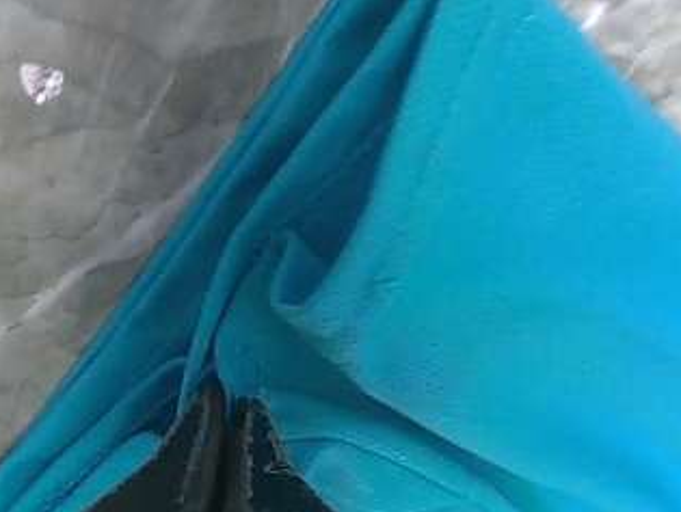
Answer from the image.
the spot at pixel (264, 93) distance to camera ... 152 millimeters
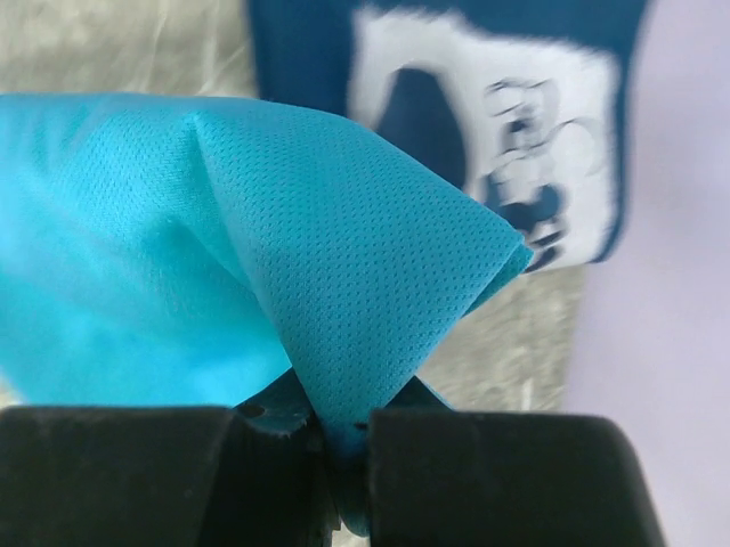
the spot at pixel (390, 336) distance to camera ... 88 millimeters
